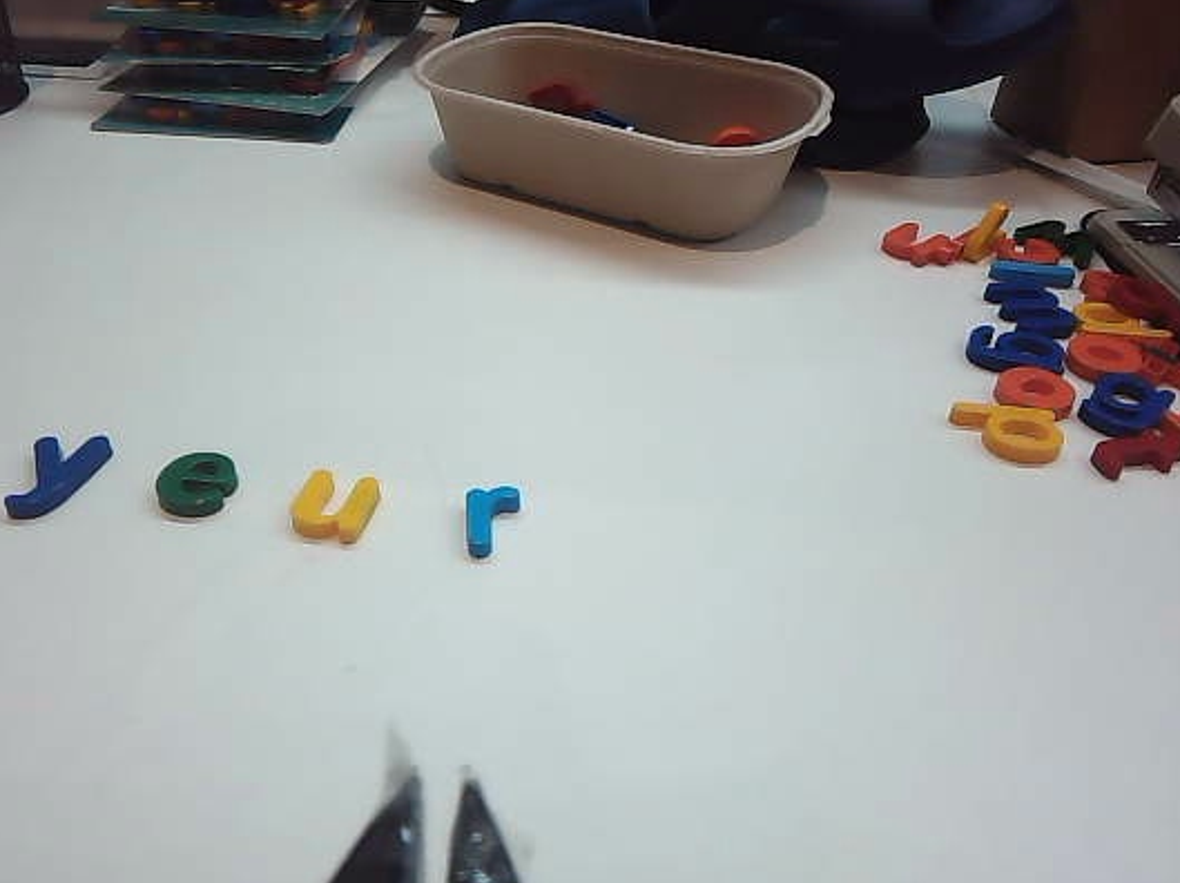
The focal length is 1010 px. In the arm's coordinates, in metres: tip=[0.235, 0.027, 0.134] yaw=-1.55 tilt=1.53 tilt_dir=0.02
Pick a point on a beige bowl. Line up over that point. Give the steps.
Beige bowl: pixel (616, 137)
Going straight down, the gripper lands: below the picture
Gap right in the picture ~ 0.036 m
Gap up in the picture ~ 0.349 m
Picture right, in the arm's axes = (cos(yaw), sin(yaw)) = (cos(-1.55), sin(-1.55)) = (0.021, -1.000)
Picture up, in the arm's axes = (-sin(yaw), cos(yaw)) = (1.000, 0.021)
Move = gap right * picture right + gap up * picture up = 0.036 * (0.021, -1.000) + 0.349 * (1.000, 0.021) = (0.350, -0.029) m
Goal = tip + move = (0.235, 0.027) + (0.350, -0.029) = (0.585, -0.002) m
Length of the move = sqrt(0.350**2 + (-0.029)**2) = 0.351 m
Lined up before moving (within 0.02 m)? 0.351 >= 0.02, so no
